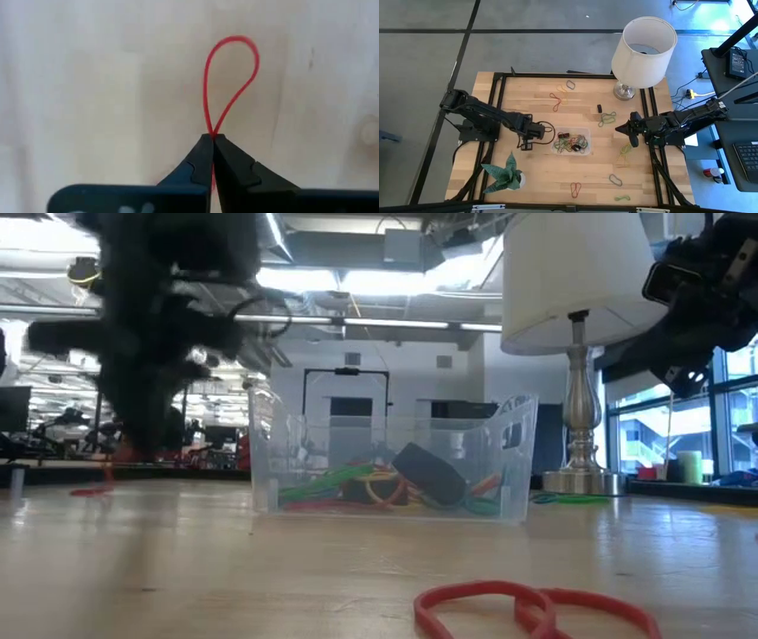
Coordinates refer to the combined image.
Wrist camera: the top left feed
- Can you estimate how far pixel (190, 5) is from pixel (154, 152)? [millimeters] A rough figure will do. Reply in plain English.
- Taking depth into account, pixel (154, 152) and pixel (190, 5) are 101 millimetres apart.
- distance from pixel (0, 12) to pixel (99, 60)? [millimeters] A rough figure will do. Reply in plain English.
- Pixel (0, 12) and pixel (99, 60) sit about 77 millimetres from each other.
- Give the 3D distance separating pixel (156, 97) and pixel (157, 42). [millimeters] A rough figure will do. Reply in plain English.
- The estimated distance from pixel (157, 42) to pixel (156, 97) is 36 millimetres.
